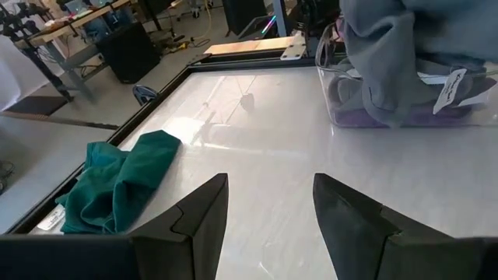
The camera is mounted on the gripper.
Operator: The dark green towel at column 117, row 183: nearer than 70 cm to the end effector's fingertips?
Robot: yes
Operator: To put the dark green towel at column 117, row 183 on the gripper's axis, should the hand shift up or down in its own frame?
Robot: down
